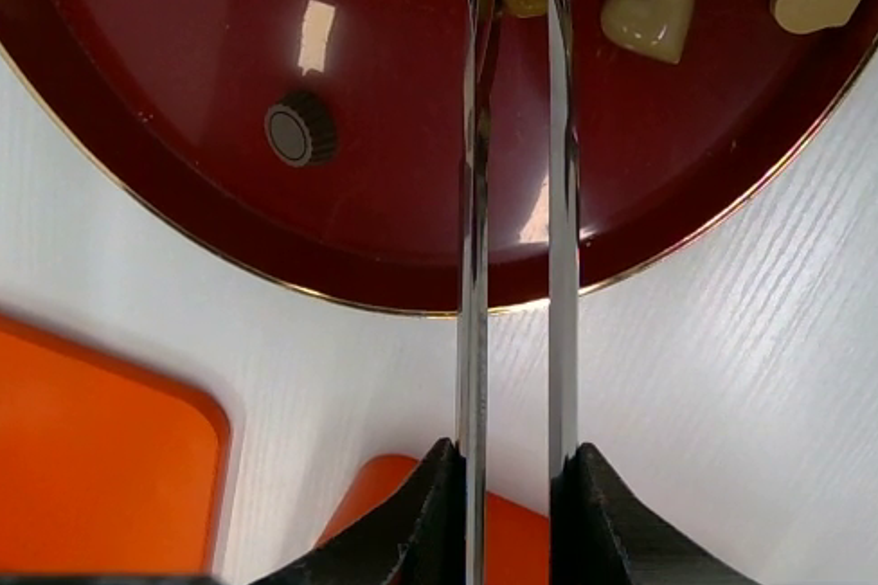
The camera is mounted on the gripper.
Left or right of the gripper: the red plate seen at (161, 62)?
left

What distance separates the red plate seen at (161, 62) from the camera?
0.245 metres

